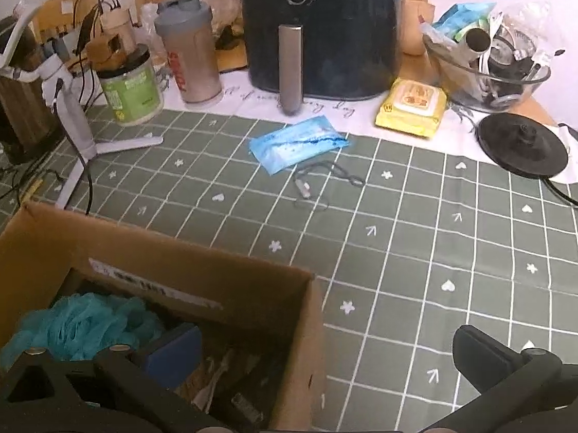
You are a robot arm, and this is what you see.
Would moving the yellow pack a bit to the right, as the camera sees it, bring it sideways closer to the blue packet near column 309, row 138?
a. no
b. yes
a.
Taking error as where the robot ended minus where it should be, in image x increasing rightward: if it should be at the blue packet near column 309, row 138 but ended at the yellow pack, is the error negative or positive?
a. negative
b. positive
b.
